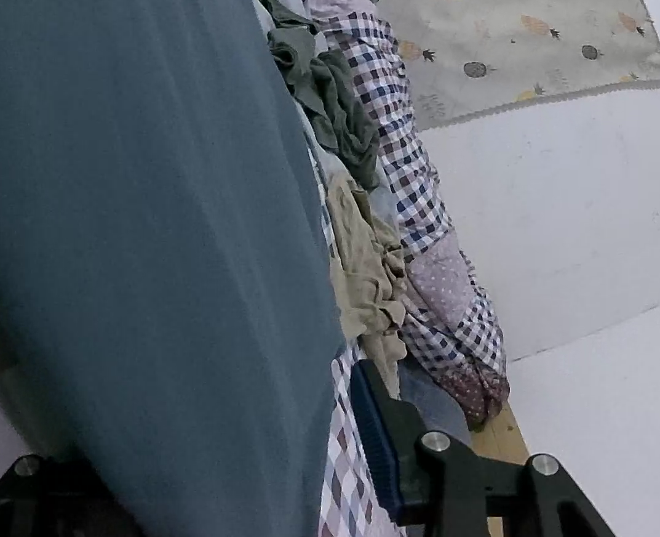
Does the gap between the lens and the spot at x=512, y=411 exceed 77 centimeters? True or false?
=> True.
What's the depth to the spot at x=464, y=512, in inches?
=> About 2.3 inches.
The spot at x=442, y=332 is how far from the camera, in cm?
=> About 103.9 centimeters.
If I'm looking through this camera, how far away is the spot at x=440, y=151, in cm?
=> About 134.0 centimeters.
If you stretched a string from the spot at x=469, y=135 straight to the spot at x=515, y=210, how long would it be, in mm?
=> About 347 millimeters.
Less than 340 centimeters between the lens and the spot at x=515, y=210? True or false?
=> True.
